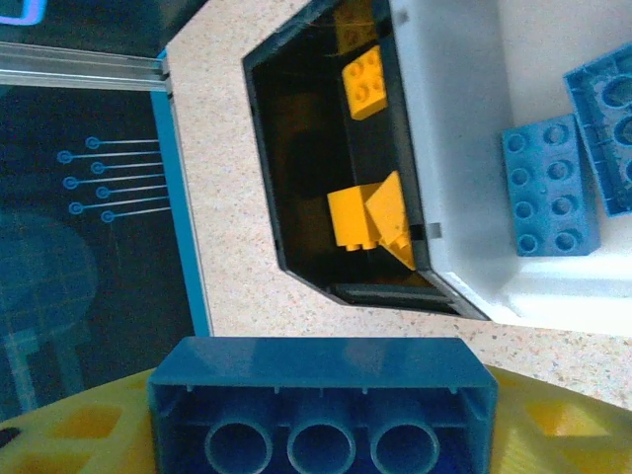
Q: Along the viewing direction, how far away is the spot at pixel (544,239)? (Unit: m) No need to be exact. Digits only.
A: 0.18
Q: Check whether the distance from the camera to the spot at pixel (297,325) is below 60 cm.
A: yes
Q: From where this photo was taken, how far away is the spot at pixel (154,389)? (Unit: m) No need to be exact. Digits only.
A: 0.07
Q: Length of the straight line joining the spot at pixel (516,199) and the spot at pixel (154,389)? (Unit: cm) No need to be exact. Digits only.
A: 18
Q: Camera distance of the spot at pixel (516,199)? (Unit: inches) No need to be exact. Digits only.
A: 7
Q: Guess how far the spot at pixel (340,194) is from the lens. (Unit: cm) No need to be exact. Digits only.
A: 27
